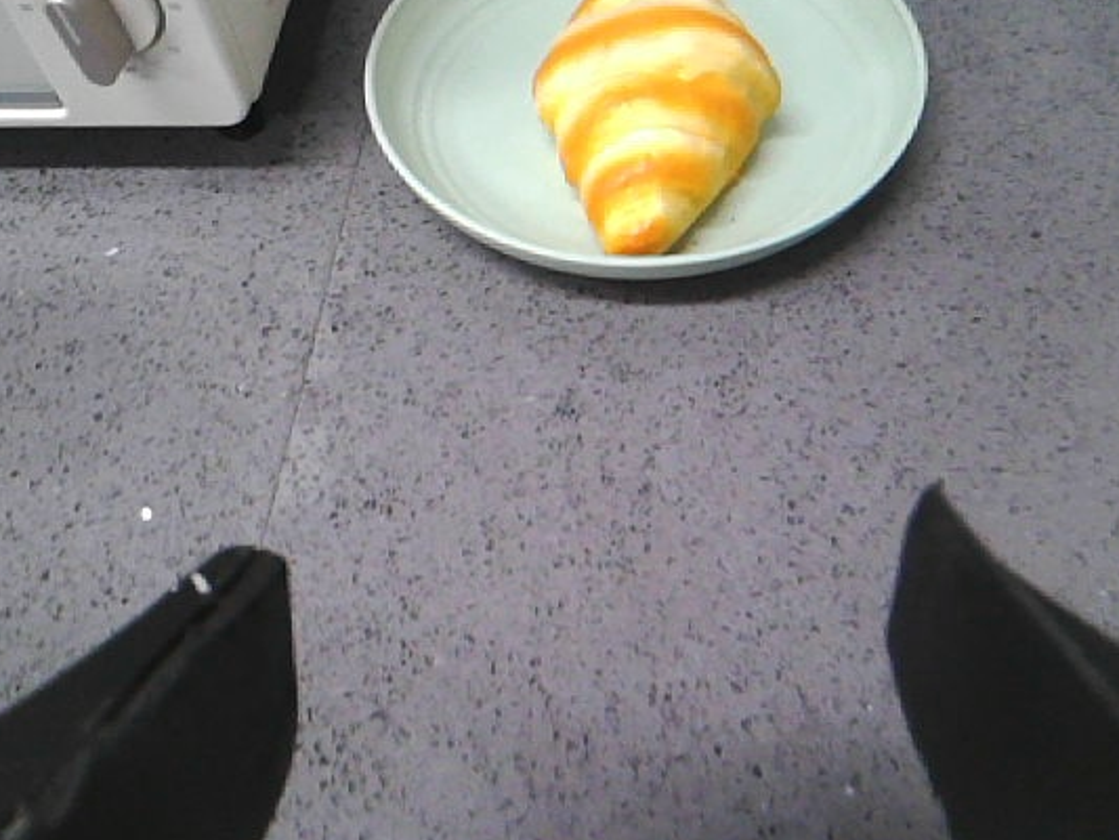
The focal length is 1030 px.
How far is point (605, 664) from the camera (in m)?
0.27
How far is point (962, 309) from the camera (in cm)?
32.7
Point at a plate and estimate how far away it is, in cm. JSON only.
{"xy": [460, 40], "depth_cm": 40.5}
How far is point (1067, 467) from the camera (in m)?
0.29
